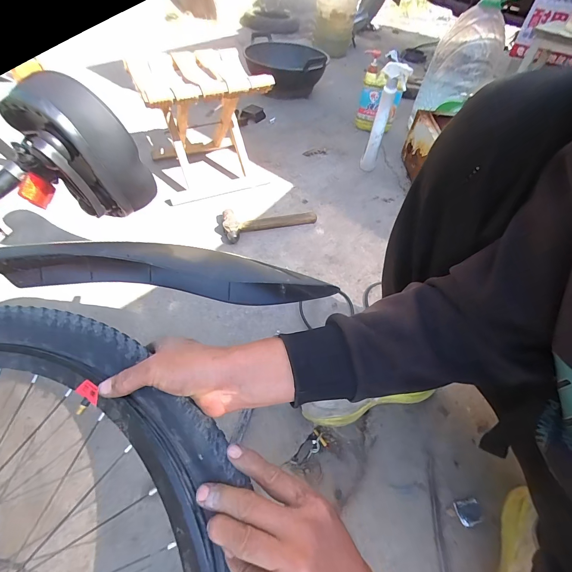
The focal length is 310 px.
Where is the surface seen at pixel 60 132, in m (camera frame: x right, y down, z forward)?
(-0.270, -0.183, 0.371)

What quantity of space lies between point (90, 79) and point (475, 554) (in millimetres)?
1793

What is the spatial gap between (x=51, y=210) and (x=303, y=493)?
34.80 inches

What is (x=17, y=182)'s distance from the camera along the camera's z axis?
1.413 feet

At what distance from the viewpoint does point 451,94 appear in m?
1.081

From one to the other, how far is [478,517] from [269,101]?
133.9 cm

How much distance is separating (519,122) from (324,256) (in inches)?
22.09

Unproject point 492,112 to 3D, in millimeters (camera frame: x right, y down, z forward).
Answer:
(164, -138, 246)

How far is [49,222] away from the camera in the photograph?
757mm

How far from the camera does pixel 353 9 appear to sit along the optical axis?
76.00 inches

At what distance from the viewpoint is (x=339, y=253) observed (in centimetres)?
79.1

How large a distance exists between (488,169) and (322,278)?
516mm

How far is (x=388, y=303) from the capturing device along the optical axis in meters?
0.309

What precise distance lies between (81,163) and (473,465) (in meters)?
0.753

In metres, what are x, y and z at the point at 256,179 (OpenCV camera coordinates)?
(-0.089, -0.315, 0.922)

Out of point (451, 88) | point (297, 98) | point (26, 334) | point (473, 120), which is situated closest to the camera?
point (473, 120)

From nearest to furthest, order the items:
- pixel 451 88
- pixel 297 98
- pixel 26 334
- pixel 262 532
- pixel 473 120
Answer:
pixel 262 532
pixel 473 120
pixel 26 334
pixel 451 88
pixel 297 98

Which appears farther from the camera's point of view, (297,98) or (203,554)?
(297,98)

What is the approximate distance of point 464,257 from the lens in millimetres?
283

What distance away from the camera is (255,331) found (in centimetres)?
63.9

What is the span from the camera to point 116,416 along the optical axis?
296 millimetres

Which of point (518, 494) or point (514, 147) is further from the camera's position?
point (518, 494)

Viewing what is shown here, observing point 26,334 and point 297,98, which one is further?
point 297,98
